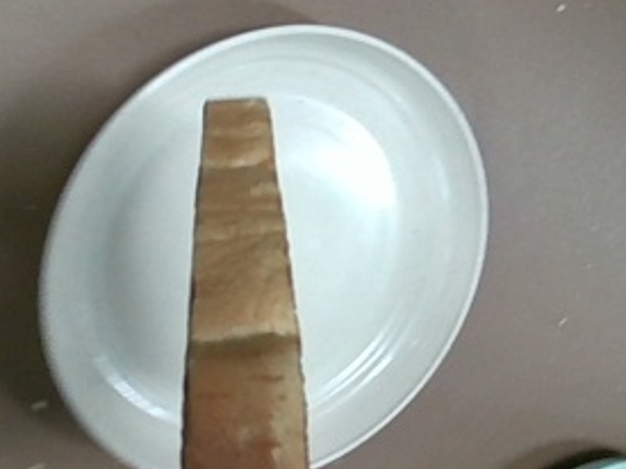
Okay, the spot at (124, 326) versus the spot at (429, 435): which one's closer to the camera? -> spot at (124, 326)
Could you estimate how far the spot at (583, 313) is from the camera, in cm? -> 49.2
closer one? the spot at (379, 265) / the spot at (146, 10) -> spot at (146, 10)
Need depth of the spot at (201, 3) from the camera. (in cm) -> 32.8
